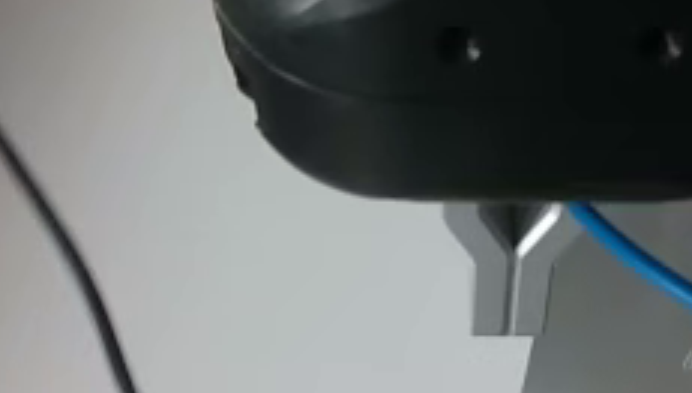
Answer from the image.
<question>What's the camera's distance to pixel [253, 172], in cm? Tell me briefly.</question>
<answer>From the viewpoint of this photo, pixel [253, 172] is 36.6cm away.</answer>
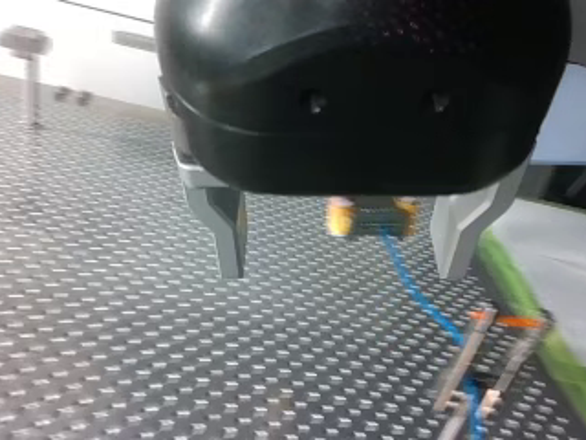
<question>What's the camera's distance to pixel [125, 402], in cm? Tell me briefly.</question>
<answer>From the viewpoint of this photo, pixel [125, 402] is 35.2cm away.</answer>
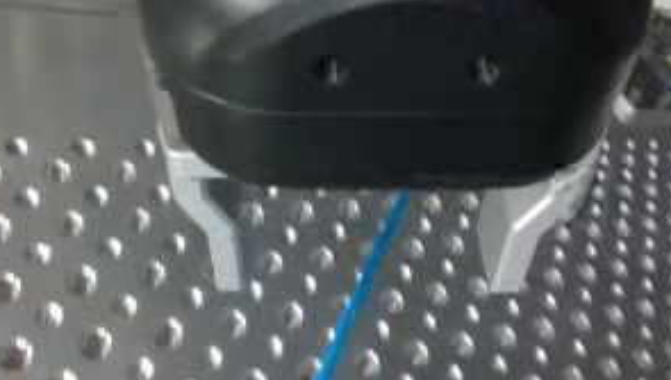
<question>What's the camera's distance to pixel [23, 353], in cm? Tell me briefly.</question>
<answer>From the viewpoint of this photo, pixel [23, 353] is 17.4cm away.</answer>
